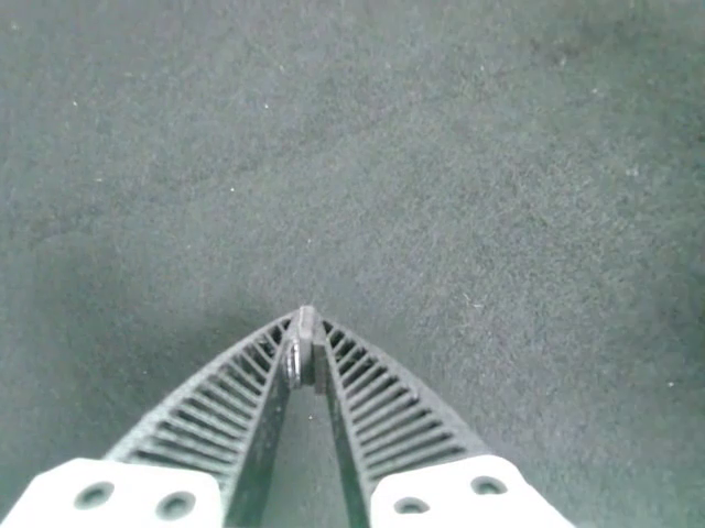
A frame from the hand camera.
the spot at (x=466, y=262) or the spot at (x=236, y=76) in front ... the spot at (x=466, y=262)
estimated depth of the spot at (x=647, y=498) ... 5.3 inches
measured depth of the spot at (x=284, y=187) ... 6.7 inches
